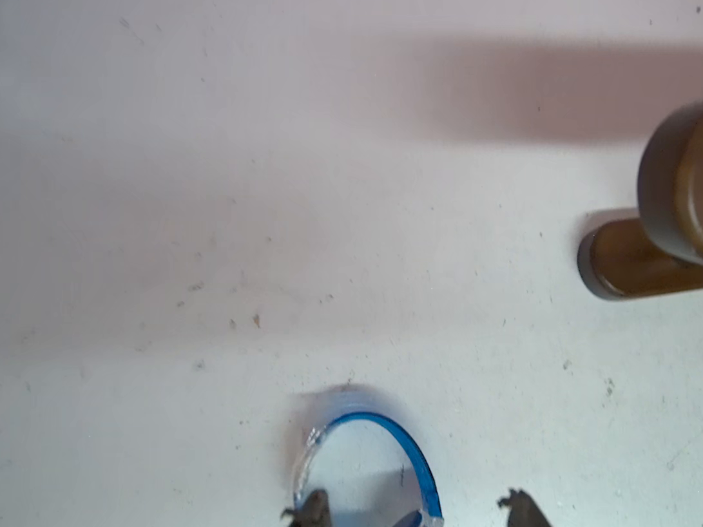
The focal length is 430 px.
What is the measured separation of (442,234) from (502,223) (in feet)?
0.131

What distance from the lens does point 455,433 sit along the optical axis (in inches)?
9.19

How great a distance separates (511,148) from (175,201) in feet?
0.666

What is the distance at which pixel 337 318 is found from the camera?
24.5cm

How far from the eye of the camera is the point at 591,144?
0.899 feet

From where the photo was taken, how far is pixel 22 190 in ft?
0.829

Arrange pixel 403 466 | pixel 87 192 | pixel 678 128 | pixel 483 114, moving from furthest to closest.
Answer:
1. pixel 483 114
2. pixel 87 192
3. pixel 403 466
4. pixel 678 128

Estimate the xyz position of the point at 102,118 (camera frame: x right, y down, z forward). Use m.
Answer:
(-0.133, -0.074, 0.263)

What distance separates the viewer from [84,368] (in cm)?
23.6

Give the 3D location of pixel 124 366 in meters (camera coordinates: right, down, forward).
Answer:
(-0.111, 0.049, 0.236)

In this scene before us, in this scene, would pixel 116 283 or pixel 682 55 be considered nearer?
pixel 116 283

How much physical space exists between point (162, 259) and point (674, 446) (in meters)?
0.314

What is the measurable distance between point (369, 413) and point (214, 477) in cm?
8.1

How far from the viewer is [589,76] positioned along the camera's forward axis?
28.5 centimetres

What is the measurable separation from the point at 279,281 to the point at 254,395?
5.7cm

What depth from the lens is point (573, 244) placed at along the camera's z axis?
0.259m

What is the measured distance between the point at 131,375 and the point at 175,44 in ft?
0.583

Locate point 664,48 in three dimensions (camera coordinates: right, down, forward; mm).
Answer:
(235, -151, 294)

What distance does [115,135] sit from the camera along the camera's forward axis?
0.261 m

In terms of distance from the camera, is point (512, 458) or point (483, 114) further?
point (483, 114)

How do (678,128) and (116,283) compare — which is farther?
(116,283)

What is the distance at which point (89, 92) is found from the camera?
10.44 inches

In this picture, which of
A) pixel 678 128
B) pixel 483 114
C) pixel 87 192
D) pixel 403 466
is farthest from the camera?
pixel 483 114
